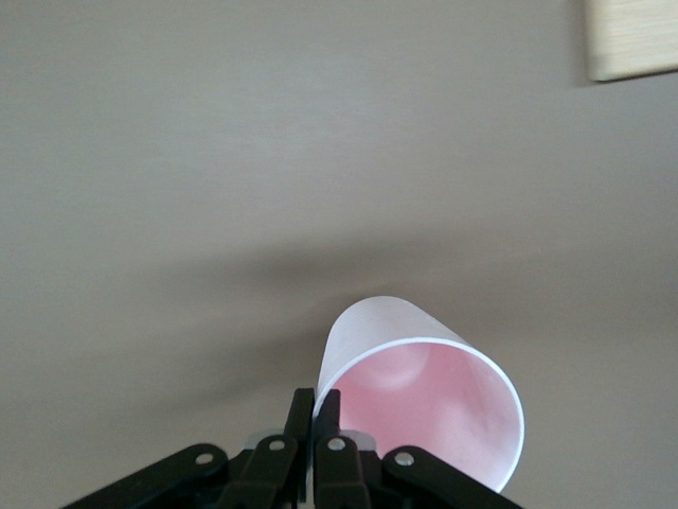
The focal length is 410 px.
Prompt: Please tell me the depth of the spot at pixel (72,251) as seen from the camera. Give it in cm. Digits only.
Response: 27

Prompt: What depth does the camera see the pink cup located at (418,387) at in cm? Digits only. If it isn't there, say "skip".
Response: 23

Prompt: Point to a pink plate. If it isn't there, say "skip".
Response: skip

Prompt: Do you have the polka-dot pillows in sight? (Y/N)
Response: N.

